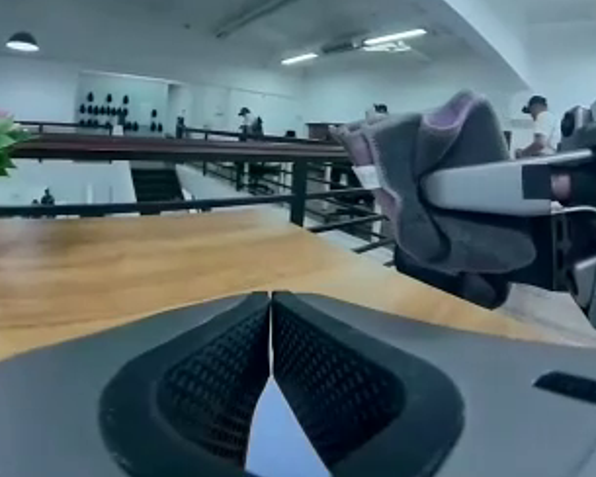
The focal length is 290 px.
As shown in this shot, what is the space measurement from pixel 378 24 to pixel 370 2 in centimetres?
83.9

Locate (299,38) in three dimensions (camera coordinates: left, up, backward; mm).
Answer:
(-111, 3720, -4685)

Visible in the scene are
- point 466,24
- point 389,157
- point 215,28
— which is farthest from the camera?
point 215,28

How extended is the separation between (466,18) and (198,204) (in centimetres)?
265.1

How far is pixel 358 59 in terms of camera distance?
4.780 metres

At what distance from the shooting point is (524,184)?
0.149 m

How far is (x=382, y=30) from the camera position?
4270 mm

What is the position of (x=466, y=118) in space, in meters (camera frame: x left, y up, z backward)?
(-0.112, 0.072, -0.171)

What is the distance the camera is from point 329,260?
28.84 inches

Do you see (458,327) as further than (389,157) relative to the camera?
Yes

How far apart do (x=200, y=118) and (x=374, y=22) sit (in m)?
3.604

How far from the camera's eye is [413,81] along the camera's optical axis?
182.24 inches

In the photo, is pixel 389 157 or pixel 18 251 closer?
pixel 389 157

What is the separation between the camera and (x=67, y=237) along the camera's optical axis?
0.585m

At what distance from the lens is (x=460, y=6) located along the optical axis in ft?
6.278

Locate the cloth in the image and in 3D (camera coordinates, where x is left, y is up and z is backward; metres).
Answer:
(401,155), at (-0.069, 0.052, -0.186)

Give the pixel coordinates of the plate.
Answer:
(282, 454)

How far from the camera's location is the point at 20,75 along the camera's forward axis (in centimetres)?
304.8

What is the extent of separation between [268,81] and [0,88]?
15.600 ft
